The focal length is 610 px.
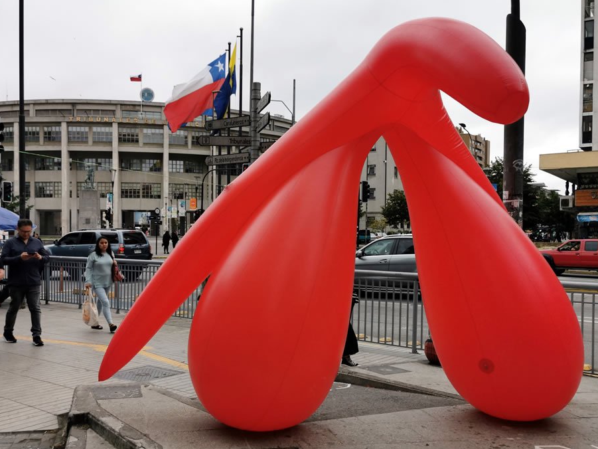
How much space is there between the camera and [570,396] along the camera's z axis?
15.5 ft

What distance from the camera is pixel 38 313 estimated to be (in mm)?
9426

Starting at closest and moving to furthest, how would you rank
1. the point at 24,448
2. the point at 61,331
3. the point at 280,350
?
the point at 280,350 → the point at 24,448 → the point at 61,331

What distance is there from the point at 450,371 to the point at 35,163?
78.5 m

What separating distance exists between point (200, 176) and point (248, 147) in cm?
6603

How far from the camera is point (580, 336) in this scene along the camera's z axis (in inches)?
188

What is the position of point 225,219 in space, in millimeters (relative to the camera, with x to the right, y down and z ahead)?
(-562, -37, 4665)

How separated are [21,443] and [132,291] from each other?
24.8 feet

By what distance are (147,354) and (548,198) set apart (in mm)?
62752

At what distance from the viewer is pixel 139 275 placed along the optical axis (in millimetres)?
12572

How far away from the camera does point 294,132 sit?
185 inches

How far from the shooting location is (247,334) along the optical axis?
415 cm

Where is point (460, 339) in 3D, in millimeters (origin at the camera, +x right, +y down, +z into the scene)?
(1260, 896, 4776)

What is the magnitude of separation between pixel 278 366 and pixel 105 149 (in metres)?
73.1

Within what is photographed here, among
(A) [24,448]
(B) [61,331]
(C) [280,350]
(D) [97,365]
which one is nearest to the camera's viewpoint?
(C) [280,350]

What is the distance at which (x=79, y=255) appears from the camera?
73.5 feet

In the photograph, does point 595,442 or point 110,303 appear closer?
point 595,442

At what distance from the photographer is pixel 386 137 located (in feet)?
17.1

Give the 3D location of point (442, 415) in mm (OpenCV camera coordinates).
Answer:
(1225, 1630, 5190)

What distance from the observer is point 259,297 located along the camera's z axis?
4174 millimetres

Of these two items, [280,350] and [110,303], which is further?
[110,303]

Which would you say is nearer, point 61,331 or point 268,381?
point 268,381

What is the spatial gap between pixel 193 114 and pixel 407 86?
11515 mm
